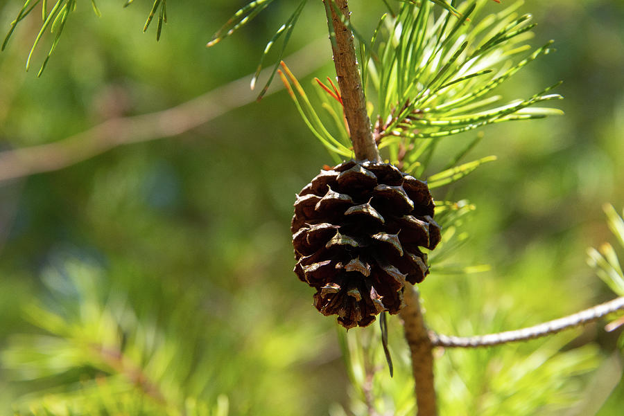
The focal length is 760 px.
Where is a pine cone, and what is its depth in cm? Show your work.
Position in the image: (362, 238)
Opposite edges: (343, 325), (379, 163)
Size in pixels = sqrt((379 - 343)^2 + (325 - 163)^2) = 166 px
Real size: about 4.9 cm
Distance from the camera = focal length * real size / size in pixels = 760 * 4.9 / 166 = 22.4 cm
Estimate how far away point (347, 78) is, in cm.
22.2
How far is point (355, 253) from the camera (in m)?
0.224
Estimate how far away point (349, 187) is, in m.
0.227
